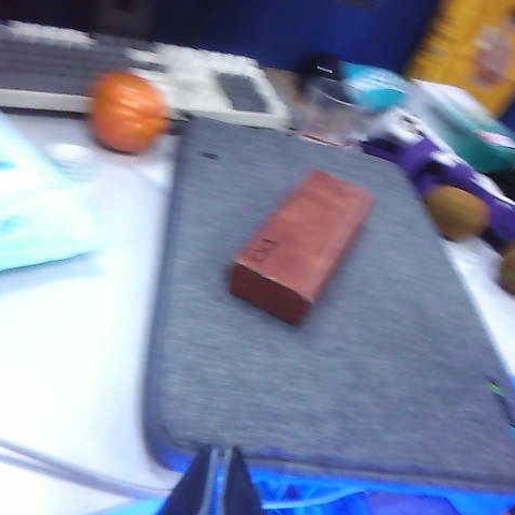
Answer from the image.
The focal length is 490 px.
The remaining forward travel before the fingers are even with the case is 27 centimeters.
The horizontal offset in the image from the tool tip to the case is 3 centimeters right.
